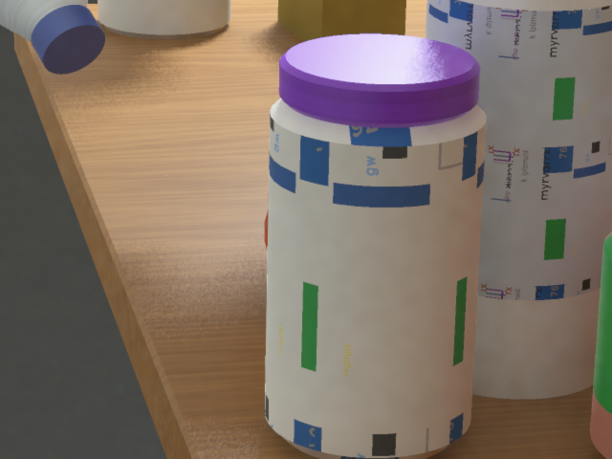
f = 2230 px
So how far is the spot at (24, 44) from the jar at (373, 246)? About 24.6 inches.
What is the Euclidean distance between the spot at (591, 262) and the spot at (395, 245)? Best guess: 4.4 inches.
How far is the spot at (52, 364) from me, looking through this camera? I'd estimate 111.8 inches.
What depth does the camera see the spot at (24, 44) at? Somewhere near 52.4 inches.
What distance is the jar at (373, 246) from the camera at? I'd estimate 29.5 inches.
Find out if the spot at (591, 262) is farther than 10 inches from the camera yes
